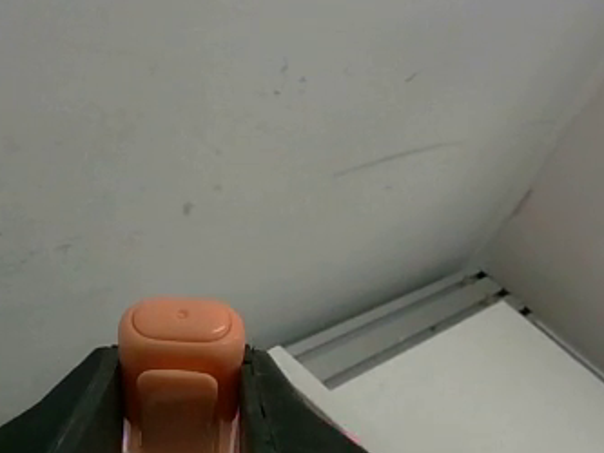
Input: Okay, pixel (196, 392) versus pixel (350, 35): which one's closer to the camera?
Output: pixel (196, 392)
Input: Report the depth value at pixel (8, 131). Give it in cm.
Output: 27.2
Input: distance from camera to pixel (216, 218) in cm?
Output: 41.6
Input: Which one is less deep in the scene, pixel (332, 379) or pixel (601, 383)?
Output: pixel (332, 379)
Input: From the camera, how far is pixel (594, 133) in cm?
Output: 75.5
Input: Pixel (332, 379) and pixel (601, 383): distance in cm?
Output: 29.2
